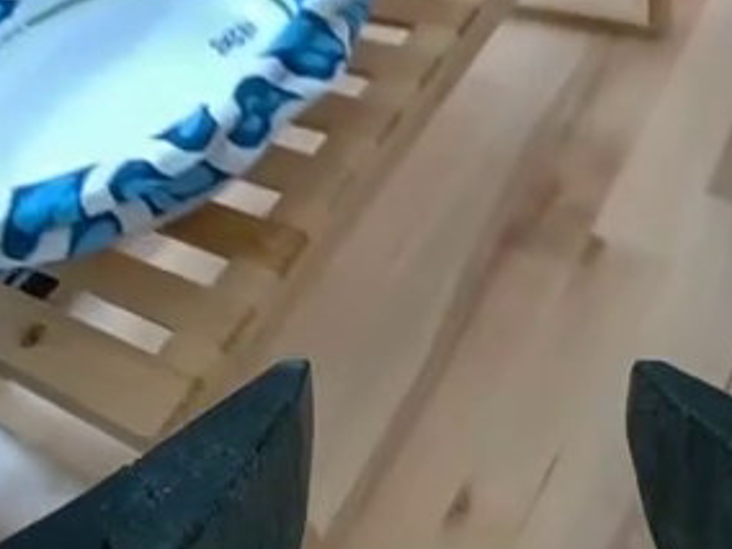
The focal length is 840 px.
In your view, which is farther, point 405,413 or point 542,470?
point 405,413

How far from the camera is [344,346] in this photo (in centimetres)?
42.0

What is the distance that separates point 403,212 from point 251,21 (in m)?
0.190

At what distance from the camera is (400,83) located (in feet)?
0.886

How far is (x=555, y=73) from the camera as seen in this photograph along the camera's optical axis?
50.4 cm

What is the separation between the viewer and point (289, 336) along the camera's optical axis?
1.417ft

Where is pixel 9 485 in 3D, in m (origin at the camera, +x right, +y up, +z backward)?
(-0.176, -0.104, -0.419)

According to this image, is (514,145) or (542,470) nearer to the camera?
(542,470)

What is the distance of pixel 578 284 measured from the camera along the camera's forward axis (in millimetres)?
406

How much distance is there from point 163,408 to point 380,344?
0.209 m

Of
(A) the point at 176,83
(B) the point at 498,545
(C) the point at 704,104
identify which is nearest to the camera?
(A) the point at 176,83

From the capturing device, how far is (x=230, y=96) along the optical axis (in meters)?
0.201

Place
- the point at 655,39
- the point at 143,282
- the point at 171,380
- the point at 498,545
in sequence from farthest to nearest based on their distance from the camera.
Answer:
the point at 655,39 → the point at 498,545 → the point at 143,282 → the point at 171,380

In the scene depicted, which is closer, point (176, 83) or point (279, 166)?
point (279, 166)

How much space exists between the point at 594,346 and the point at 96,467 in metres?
0.242

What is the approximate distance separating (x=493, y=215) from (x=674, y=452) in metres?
0.360

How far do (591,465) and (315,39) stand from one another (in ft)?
0.728

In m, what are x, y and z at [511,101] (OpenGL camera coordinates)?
(0.088, 0.104, -0.497)

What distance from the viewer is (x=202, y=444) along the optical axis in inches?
3.19

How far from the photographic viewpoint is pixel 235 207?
0.252 m

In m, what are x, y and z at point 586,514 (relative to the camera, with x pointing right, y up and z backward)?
(0.090, -0.097, -0.338)

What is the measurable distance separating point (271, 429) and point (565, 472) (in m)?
0.290

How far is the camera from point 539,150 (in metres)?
0.467
